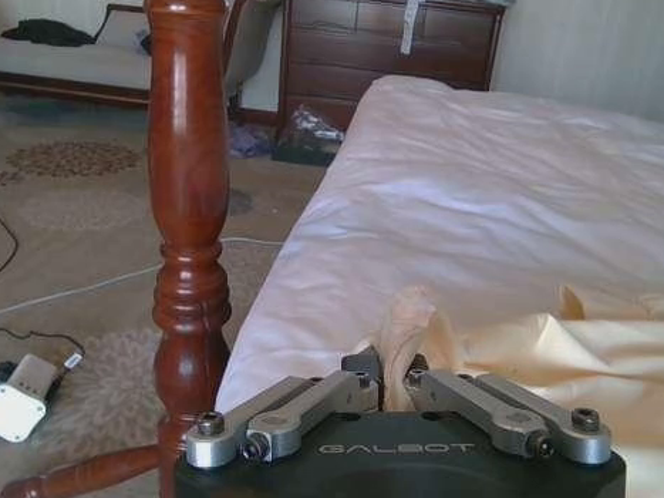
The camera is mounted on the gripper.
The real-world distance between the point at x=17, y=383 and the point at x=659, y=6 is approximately 3.67 metres.
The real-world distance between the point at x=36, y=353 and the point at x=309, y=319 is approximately 1.17 metres.
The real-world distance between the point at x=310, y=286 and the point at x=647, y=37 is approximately 3.61 metres.
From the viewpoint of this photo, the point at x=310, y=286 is 0.47 metres away.
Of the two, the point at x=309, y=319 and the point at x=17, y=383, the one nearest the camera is the point at x=309, y=319.
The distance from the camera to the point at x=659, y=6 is 3.17 metres.
